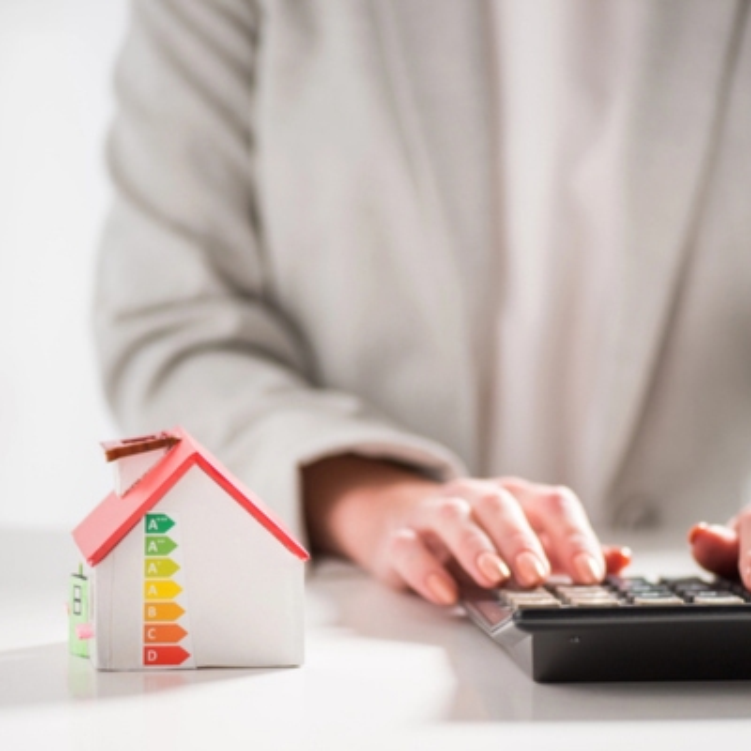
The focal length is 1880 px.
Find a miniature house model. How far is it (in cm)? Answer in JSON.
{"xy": [184, 567], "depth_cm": 70.9}
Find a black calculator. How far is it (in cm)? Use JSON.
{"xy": [695, 629], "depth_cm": 68.0}
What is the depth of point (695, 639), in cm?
68.3
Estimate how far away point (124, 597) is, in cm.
70.5
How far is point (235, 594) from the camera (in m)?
0.712
